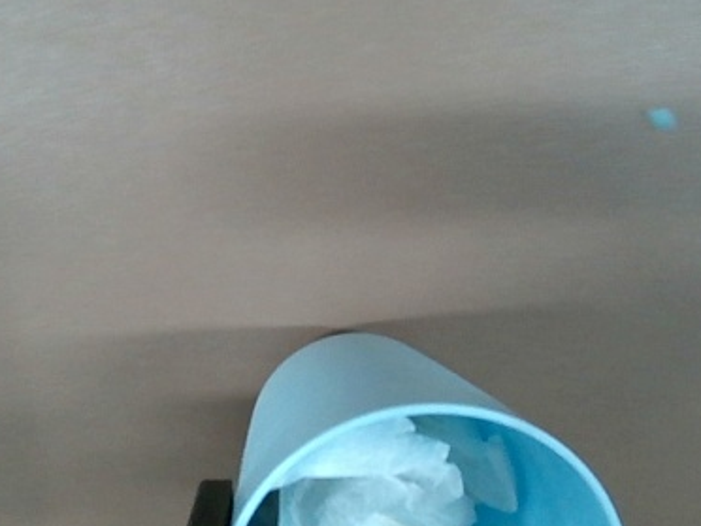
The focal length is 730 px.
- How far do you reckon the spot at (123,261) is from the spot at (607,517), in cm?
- Straight line: 13.7 cm.
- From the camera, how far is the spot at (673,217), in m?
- 0.218 m, roughly.
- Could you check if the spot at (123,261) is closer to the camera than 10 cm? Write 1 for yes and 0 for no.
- 0
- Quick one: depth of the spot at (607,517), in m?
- It's roughly 0.146 m from the lens.
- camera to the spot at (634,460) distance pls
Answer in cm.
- The spot at (634,460) sits about 23.3 cm away.
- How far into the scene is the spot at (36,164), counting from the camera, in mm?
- Approximately 194 mm.
